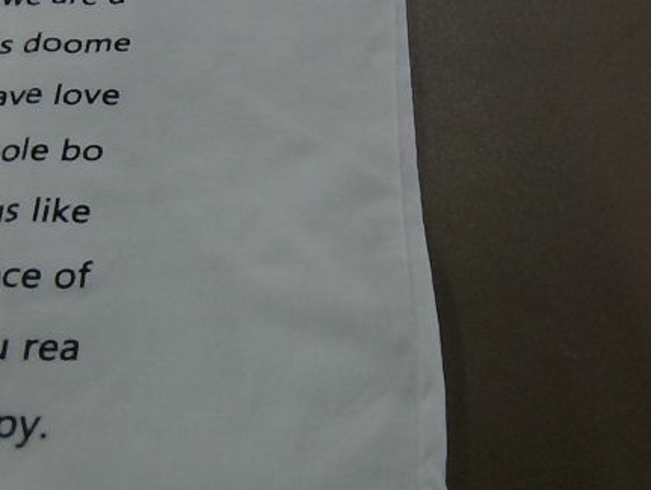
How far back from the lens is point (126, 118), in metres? About 0.239m.
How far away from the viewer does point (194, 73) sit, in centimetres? About 24.6cm.
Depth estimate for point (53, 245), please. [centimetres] About 22.2cm.
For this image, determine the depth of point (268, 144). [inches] About 9.2in.
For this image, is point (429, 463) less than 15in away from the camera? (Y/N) Y.
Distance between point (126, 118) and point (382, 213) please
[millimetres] About 95mm.
